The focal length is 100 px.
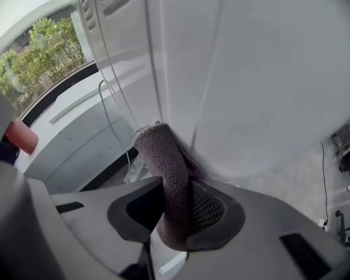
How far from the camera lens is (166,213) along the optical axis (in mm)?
95

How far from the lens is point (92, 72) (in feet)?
1.027

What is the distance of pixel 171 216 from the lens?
3.67 inches

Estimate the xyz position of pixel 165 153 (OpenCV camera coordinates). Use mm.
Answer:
(-9, 13, 97)

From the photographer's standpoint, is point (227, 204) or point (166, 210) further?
point (166, 210)

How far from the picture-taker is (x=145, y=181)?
8.9cm

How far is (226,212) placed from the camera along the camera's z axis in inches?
1.98

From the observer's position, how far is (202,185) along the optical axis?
0.084 metres

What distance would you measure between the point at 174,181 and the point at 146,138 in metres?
0.051

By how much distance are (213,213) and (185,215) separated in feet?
0.128

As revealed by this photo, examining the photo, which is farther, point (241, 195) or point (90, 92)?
point (90, 92)

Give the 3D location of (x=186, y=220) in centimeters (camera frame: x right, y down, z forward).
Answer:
(1.2, 8.7, 9.2)

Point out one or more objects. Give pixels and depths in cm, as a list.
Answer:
- rolled cloth (168, 174): 9.5 cm

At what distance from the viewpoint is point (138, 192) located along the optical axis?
0.071m

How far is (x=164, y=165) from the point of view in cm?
9.6

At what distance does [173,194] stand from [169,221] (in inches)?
1.44

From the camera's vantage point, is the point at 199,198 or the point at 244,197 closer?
the point at 244,197

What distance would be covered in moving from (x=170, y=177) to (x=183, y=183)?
0.045 feet
